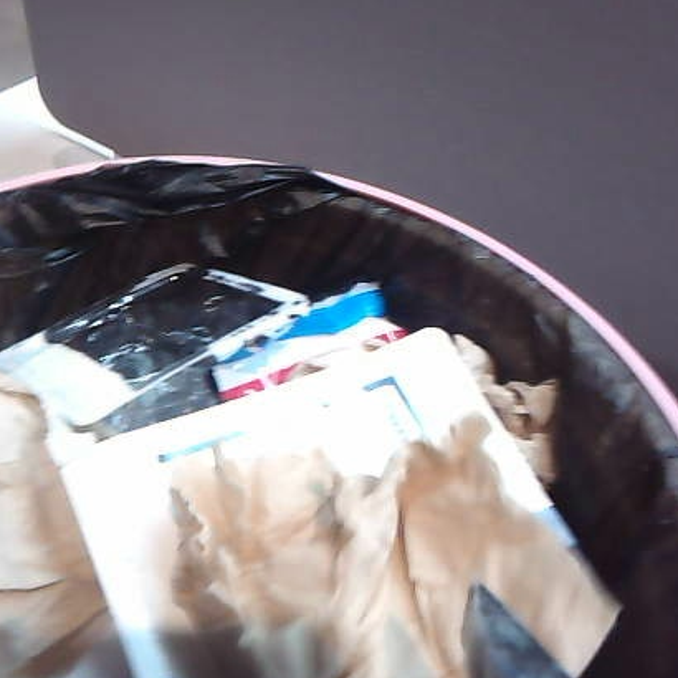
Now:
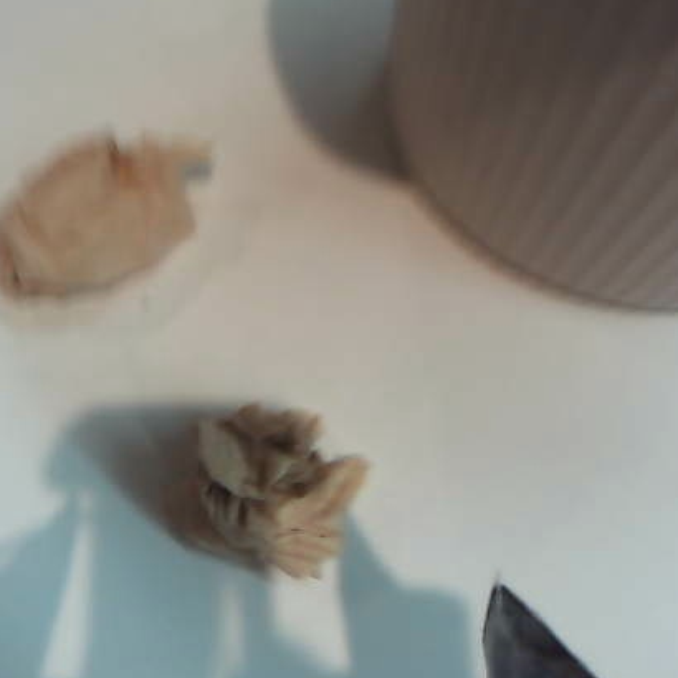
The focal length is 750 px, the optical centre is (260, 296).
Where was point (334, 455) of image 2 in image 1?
out of view
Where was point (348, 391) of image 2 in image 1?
out of view
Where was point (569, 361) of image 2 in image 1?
out of view
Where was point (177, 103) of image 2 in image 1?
out of view
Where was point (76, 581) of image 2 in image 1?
out of view
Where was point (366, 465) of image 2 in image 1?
out of view
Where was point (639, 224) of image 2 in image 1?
out of view
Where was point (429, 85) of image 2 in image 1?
out of view
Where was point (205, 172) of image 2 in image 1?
out of view
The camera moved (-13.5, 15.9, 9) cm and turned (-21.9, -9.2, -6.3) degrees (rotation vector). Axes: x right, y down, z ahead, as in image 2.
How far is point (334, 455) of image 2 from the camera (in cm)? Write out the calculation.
In image 1: out of view, so can't triangulate
Depth by eye ≈ 25.9 cm
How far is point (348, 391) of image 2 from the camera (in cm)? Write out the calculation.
In image 1: out of view, so can't triangulate
Depth by eye ≈ 27.0 cm
